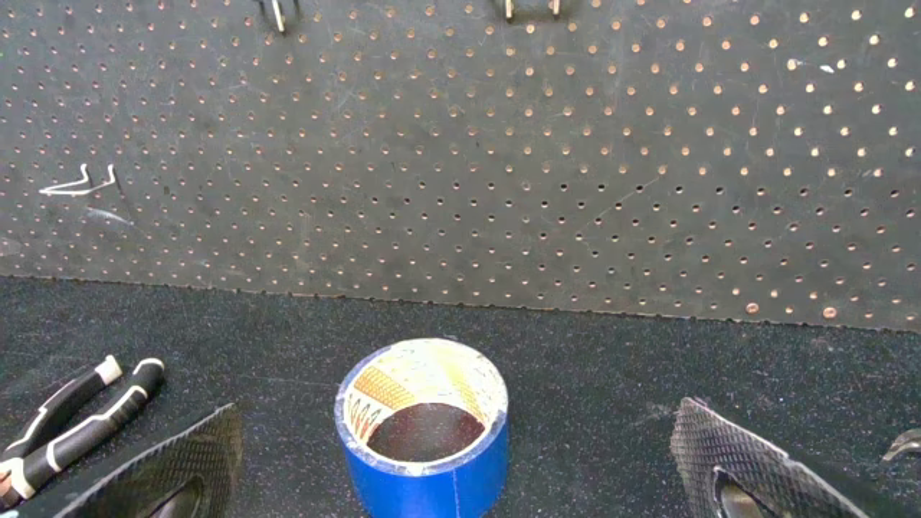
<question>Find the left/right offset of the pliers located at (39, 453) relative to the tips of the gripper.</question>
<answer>left: 9.6 inches</answer>
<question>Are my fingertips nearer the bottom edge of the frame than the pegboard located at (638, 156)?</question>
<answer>yes</answer>
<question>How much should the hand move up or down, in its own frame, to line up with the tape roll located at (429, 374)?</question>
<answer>down: 4.9 inches</answer>
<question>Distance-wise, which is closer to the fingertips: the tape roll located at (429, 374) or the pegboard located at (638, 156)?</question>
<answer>the tape roll</answer>
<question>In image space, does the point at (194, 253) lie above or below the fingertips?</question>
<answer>above</answer>
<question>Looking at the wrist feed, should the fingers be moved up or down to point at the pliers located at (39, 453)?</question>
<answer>down</answer>
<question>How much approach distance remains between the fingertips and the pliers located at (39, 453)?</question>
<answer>4.3 inches</answer>
